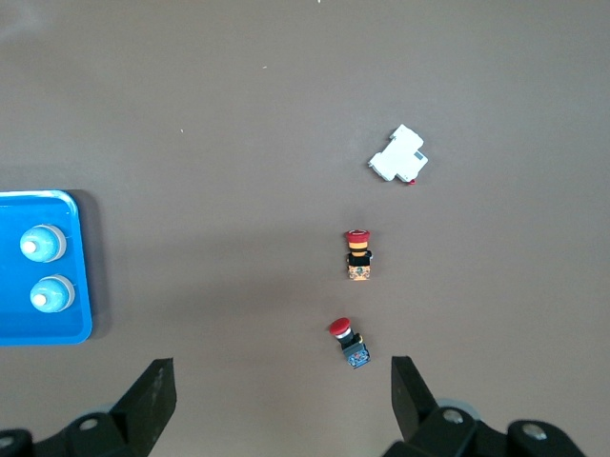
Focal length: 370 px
The estimated depth of the spot at pixel (533, 405) from the camera is 62.2 centimetres.
The 3D distance between the spot at pixel (472, 19) and the spot at pixel (533, 405) comes to 63.4 centimetres.
The z-distance from the camera to the spot at pixel (162, 86) is 58.8 centimetres.
The depth of the spot at pixel (498, 95) is 56.0 centimetres.
The spot at pixel (498, 95) lies at a distance from the spot at pixel (38, 222) of about 78.3 centimetres.
Looking through the camera, the spot at pixel (549, 288) is about 59.4 centimetres away.
The estimated distance from the spot at pixel (162, 86) to the spot at pixel (261, 238) is 29.2 centimetres.
From the lens, the spot at pixel (472, 19) is about 54.7 centimetres away.
